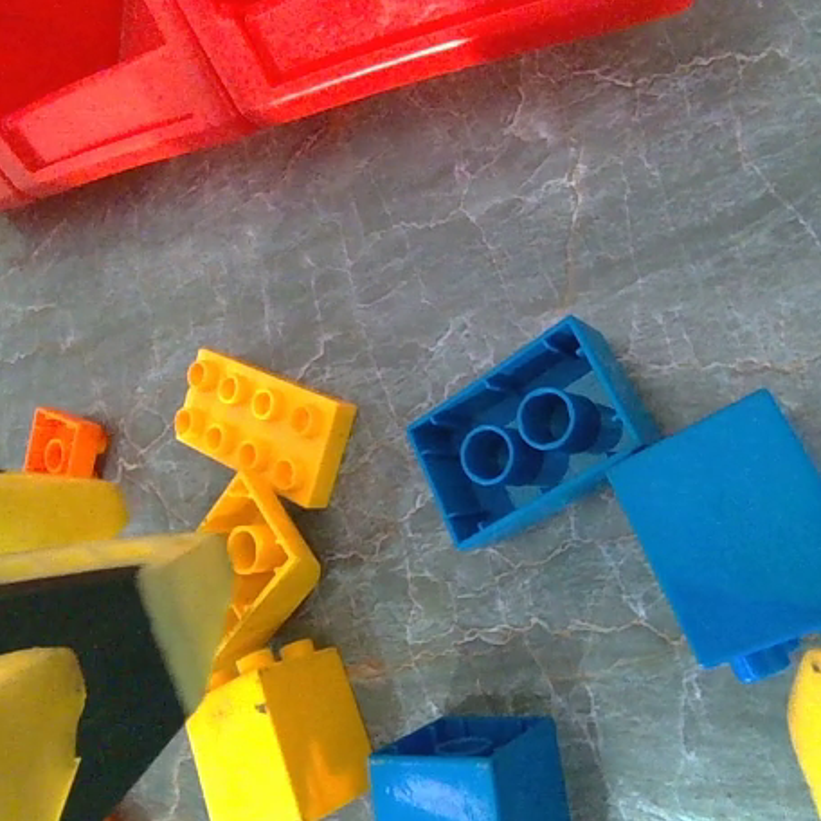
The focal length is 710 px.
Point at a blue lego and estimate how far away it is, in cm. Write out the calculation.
Location: (758, 559)
Edge pixels: (693, 427), (800, 639)
Size in the image = sqrt((800 - 693)^2 + (639 - 427)^2) = 237 px
True size ≈ 3.8 cm
Depth = focal length * true size / size in the image = 710 * 3.8 / 237 = 11.4 cm
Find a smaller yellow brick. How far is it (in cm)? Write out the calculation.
Location: (278, 739)
Edge pixels: (196, 768), (359, 714)
Size in the image = sqrt((359 - 196)^2 + (768 - 714)^2) = 172 px
True size ≈ 4.4 cm
Depth = focal length * true size / size in the image = 710 * 4.4 / 172 = 18.2 cm
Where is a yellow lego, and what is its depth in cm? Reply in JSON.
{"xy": [258, 424], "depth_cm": 21.3}
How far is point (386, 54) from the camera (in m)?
0.166
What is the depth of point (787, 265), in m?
0.146
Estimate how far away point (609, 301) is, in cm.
16.7
